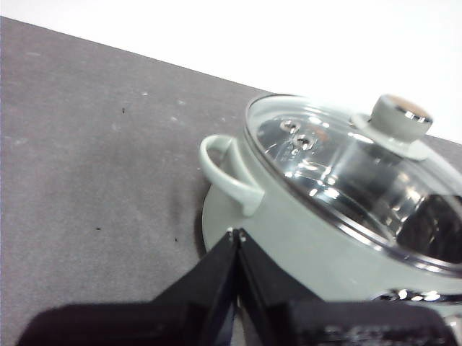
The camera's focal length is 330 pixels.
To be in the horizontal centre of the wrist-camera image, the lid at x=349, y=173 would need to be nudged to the left.
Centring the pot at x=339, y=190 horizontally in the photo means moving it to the left.
